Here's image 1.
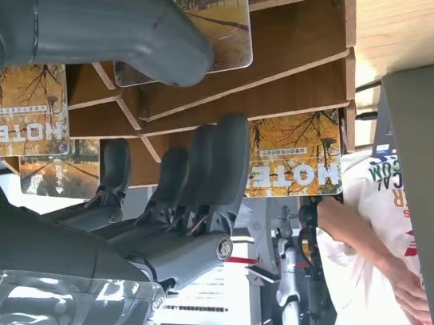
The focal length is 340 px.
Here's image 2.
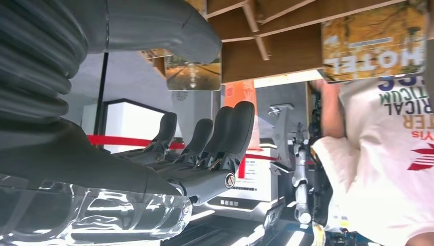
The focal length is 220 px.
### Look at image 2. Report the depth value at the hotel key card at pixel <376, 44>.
140 mm

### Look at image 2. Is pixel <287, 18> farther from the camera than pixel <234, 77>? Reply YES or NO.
NO

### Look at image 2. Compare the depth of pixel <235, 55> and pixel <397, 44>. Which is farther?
pixel <235, 55>

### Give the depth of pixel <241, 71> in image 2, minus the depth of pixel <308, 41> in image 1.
44 mm

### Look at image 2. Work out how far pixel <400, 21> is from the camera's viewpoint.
134 mm

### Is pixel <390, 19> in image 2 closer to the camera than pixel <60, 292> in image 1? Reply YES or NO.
NO

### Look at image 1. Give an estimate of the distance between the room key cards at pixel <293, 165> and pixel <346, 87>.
44 mm

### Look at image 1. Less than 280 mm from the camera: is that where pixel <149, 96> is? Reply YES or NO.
YES

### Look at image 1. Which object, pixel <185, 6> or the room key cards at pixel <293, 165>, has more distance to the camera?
the room key cards at pixel <293, 165>

